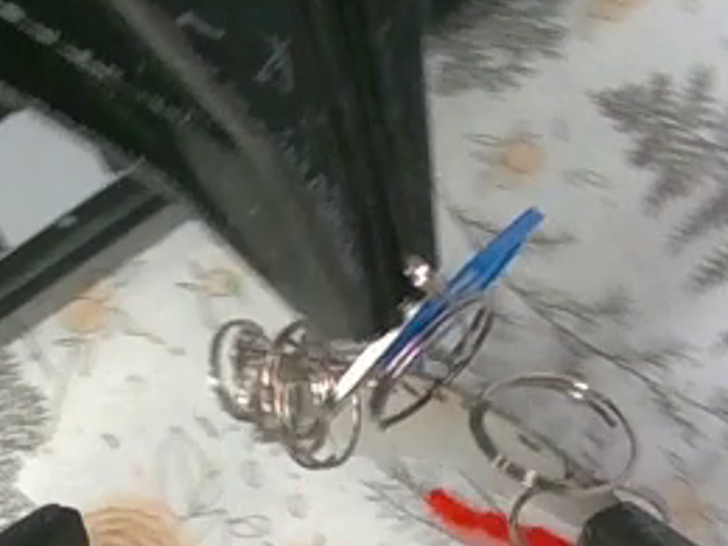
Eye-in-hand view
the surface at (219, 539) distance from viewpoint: 32.9 cm.
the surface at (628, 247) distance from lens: 34.0 cm.
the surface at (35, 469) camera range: 34.3 cm.
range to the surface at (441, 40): 36.8 cm.
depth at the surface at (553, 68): 36.1 cm.
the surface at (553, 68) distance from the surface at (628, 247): 5.9 cm.
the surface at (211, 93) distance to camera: 11.1 cm.
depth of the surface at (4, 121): 35.5 cm.
